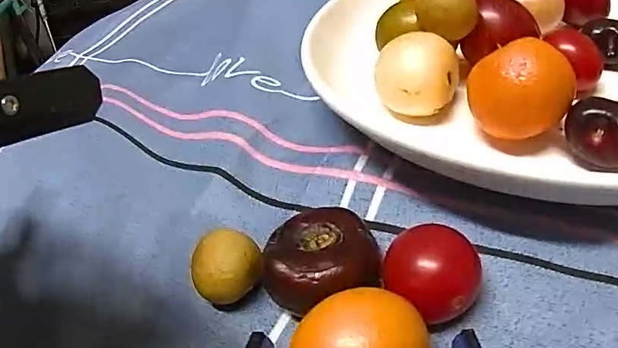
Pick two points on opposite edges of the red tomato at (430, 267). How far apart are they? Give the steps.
True size ≈ 3.2 cm
Endpoints: (395, 236), (473, 305)
Size in pixels = √((473 − 395)² + (305 − 236)²) = 104 px
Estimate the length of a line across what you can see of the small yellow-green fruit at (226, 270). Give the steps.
True size ≈ 2.8 cm
Endpoints: (226, 227), (226, 308)
Size in pixels = 308 − 227 = 81 px
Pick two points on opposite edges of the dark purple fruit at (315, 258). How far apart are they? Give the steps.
True size ≈ 3.9 cm
Endpoints: (262, 280), (372, 235)
Size in pixels = √((372 − 262)² + (280 − 235)²) = 119 px
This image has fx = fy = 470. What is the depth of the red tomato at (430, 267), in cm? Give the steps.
Distance = focal length × true size / size in pixels = 470 × 3.2 / 104 = 14.5 cm
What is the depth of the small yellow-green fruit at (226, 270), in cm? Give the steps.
Distance = focal length × true size / size in pixels = 470 × 2.8 / 81 = 16.2 cm
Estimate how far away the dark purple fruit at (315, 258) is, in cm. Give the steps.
Distance = focal length × true size / size in pixels = 470 × 3.9 / 119 = 15.4 cm
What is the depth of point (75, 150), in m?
0.24
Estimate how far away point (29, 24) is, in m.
1.37
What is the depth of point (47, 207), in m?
0.21
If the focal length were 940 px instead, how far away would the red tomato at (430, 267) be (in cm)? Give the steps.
Distance = focal length × true size / size in pixels = 940 × 3.2 / 104 = 28.9 cm
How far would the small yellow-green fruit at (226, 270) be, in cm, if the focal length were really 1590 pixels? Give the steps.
Distance = focal length × true size / size in pixels = 1590 × 2.8 / 81 = 55.0 cm
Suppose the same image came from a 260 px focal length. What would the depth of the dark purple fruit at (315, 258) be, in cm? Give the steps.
Distance = focal length × true size / size in pixels = 260 × 3.9 / 119 = 8.5 cm
